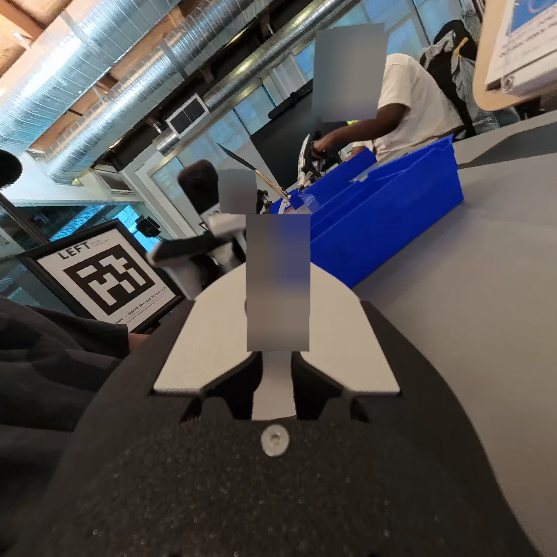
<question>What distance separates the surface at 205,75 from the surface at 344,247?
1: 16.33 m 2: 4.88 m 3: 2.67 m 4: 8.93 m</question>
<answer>2</answer>
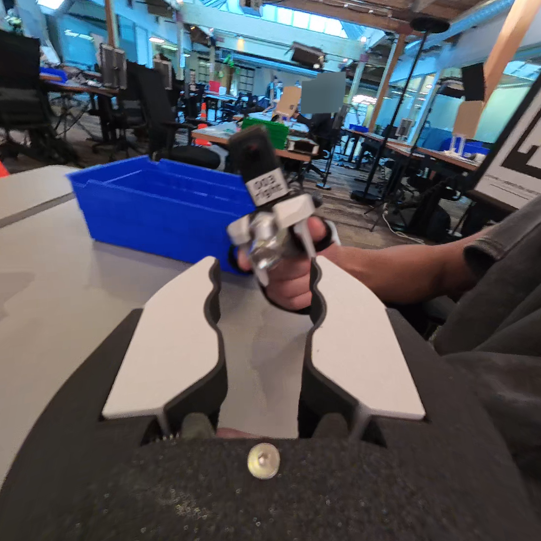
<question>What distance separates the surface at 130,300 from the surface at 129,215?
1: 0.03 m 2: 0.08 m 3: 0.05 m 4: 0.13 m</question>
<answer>4</answer>
